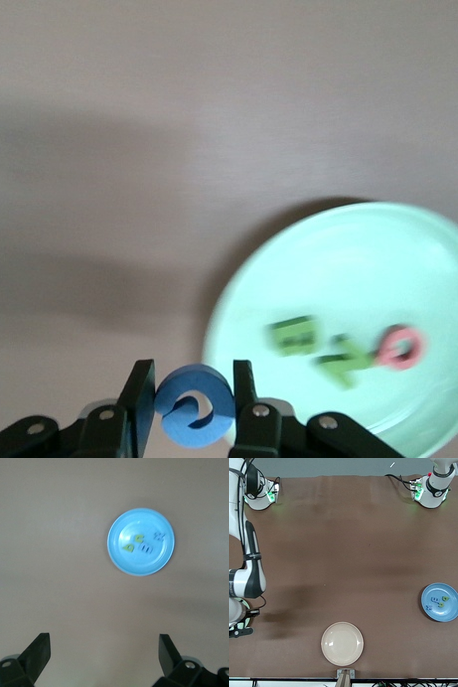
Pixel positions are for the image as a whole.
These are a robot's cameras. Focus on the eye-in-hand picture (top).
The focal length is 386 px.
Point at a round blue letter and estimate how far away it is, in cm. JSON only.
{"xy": [193, 405], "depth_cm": 14.5}
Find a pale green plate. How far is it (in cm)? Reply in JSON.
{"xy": [364, 328], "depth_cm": 26.5}
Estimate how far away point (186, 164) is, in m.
0.233
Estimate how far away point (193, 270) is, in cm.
24.6
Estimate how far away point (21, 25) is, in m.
0.208
